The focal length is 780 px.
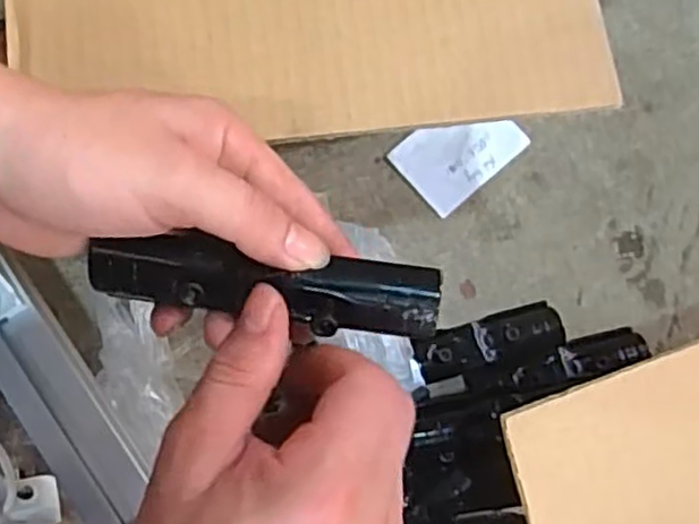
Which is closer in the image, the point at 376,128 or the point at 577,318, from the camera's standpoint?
the point at 376,128

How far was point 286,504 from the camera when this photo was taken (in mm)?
239

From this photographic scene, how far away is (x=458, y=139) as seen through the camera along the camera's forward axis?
63.8cm

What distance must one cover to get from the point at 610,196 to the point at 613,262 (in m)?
0.053

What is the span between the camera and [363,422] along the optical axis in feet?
0.817

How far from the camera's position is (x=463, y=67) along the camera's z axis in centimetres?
34.8

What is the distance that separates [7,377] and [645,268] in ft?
1.550

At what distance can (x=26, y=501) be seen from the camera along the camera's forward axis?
50.7cm

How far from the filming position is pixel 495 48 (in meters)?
0.350

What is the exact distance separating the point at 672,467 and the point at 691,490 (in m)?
0.019

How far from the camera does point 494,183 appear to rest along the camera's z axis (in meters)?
0.634

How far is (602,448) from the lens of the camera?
41.4cm

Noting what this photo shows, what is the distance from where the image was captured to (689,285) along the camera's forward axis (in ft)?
2.069

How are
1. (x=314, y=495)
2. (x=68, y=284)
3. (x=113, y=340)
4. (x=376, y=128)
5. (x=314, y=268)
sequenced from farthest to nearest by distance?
(x=68, y=284) > (x=113, y=340) > (x=376, y=128) > (x=314, y=268) > (x=314, y=495)

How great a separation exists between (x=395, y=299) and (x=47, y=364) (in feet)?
0.809

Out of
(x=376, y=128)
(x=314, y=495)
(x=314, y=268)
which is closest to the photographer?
(x=314, y=495)

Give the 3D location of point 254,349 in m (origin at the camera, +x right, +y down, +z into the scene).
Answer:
(-0.032, 0.029, 0.258)

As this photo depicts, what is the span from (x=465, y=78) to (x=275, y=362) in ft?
0.530

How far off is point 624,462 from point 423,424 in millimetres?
160

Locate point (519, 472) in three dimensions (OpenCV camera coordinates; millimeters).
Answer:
(84, 105, 400)

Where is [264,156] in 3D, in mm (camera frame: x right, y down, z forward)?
(-32, -39, 286)

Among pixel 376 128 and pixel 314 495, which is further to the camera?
pixel 376 128

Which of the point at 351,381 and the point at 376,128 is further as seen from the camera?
the point at 376,128
